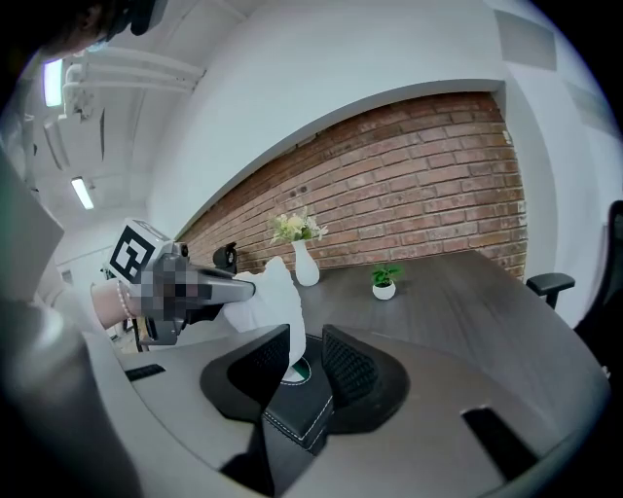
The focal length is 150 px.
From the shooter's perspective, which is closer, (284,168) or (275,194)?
(284,168)

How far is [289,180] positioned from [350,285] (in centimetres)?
63.0

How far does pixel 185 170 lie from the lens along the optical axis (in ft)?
3.546

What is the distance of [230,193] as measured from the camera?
3.354 ft

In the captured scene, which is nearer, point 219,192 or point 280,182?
point 280,182

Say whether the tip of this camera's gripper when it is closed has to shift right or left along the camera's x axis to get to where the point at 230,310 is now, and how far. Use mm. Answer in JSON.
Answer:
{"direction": "left", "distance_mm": 110}

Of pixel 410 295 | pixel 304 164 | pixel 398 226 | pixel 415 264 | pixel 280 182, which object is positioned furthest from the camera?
pixel 280 182

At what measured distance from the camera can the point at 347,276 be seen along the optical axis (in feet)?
2.030

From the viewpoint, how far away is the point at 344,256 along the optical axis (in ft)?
2.416

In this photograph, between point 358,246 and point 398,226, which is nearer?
point 398,226

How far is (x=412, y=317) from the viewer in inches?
10.94

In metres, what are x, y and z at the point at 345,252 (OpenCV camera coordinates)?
(0.182, 0.002, 0.729)

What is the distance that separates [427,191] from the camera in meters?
0.481

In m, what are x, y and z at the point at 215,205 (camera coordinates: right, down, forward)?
(-0.837, -0.417, 1.161)

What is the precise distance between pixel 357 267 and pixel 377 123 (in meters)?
0.672

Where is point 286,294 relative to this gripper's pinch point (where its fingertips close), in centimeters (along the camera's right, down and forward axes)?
(-2.6, 1.0, 10.6)

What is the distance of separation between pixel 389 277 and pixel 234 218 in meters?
1.127

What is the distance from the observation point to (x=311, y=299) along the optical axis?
51.8 cm

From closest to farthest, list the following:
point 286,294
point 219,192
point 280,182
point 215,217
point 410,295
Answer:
point 286,294, point 410,295, point 280,182, point 219,192, point 215,217

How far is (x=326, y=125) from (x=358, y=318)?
0.759 metres

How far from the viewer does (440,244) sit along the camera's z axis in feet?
1.657

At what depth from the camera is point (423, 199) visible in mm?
500

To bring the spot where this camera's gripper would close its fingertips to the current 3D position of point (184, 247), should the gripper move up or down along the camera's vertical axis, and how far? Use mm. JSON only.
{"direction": "up", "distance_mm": 60}

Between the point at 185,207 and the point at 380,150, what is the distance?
1.746 metres

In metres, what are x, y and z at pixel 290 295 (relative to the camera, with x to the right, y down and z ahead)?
(-0.027, 0.065, 0.214)

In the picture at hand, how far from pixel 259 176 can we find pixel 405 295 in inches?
38.30

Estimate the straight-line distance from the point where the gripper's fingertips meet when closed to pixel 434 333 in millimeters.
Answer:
294
